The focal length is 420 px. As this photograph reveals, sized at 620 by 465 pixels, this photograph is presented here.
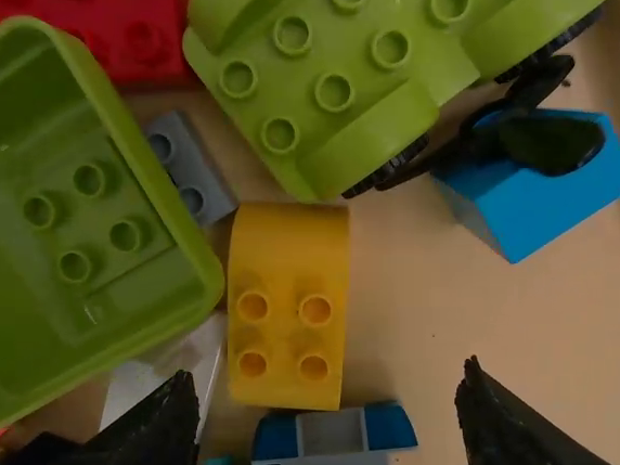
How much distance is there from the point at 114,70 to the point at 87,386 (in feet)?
0.34

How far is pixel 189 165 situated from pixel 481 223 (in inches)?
3.06

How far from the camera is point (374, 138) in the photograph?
0.314ft

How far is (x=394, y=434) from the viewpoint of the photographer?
126 mm

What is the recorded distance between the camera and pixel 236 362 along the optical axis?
0.373 feet

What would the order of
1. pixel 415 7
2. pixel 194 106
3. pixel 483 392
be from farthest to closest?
pixel 194 106, pixel 415 7, pixel 483 392

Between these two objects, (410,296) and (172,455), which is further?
(410,296)

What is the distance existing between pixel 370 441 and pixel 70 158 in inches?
4.50

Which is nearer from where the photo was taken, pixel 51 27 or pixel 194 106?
pixel 51 27

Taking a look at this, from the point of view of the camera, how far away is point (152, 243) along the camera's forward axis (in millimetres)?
110

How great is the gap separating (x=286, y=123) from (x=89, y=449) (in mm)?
77

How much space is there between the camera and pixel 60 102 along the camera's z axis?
0.10m

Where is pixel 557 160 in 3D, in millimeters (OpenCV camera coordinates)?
(46, -13, 77)

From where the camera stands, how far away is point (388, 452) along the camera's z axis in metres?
0.12

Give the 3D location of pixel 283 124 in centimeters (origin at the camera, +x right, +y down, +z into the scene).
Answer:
(-0.6, -2.7, 10.5)

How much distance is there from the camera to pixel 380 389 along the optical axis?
0.14m

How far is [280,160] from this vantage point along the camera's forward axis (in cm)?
10.7

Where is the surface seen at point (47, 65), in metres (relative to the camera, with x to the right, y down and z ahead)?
(-0.053, -0.034, 0.086)

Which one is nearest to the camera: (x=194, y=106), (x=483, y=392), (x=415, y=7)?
(x=483, y=392)

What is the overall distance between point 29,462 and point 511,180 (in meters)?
0.17

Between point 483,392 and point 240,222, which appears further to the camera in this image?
point 240,222

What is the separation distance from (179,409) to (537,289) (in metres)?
0.11

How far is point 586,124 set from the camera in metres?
0.08
